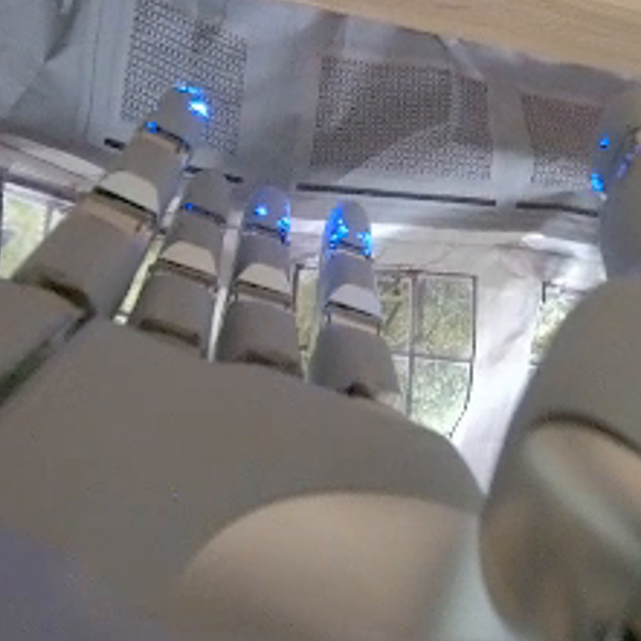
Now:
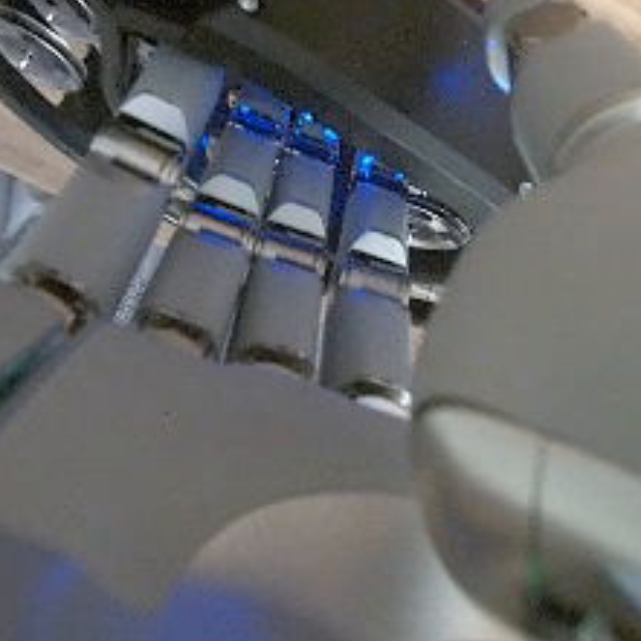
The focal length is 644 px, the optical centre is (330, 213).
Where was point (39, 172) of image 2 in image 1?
out of view
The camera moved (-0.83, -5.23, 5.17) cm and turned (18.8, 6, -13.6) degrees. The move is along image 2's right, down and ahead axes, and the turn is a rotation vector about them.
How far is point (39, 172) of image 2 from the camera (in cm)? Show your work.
Same point in image 1: out of view, so can't triangulate
Estimated depth ≈ 47.6 cm
